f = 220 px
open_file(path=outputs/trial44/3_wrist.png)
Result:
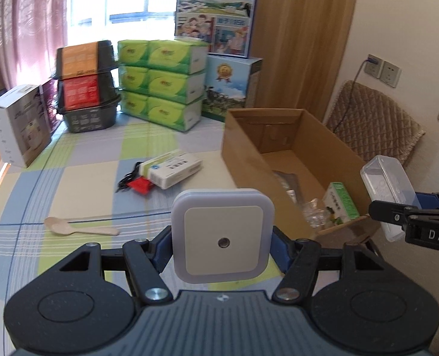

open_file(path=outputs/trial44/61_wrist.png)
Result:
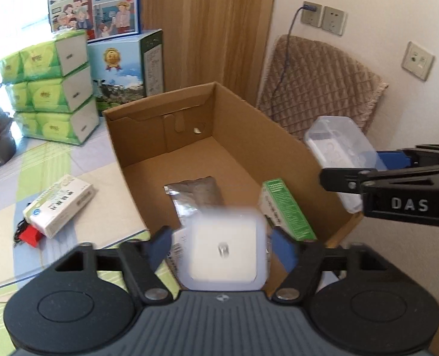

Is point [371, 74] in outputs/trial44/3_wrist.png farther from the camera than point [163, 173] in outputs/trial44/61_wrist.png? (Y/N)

Y

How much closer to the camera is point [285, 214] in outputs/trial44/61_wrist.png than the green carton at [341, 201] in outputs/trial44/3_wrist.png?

4.0 in

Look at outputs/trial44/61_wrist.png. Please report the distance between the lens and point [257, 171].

15.2 in

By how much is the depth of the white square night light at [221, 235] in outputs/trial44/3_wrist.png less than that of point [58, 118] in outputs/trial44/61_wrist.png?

9.9 in

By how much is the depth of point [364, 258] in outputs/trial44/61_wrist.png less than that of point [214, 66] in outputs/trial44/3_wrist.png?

19.7 in

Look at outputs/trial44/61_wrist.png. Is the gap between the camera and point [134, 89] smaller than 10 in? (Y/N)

N

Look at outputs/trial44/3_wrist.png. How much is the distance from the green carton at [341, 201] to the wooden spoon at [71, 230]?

20.1 in

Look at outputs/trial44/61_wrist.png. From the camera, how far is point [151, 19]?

18.8 in

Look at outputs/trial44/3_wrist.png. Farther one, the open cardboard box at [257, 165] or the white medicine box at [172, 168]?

the white medicine box

